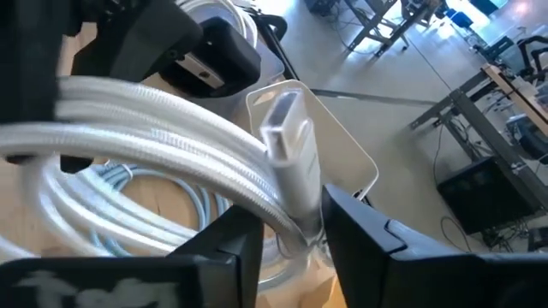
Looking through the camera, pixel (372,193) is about 6.4 feet away.
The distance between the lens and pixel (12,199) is 0.8 feet.
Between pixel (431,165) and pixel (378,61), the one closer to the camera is pixel (431,165).
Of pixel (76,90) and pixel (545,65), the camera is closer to pixel (76,90).
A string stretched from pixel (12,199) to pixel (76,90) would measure 0.8 feet.
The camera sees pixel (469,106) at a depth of 7.9 feet.
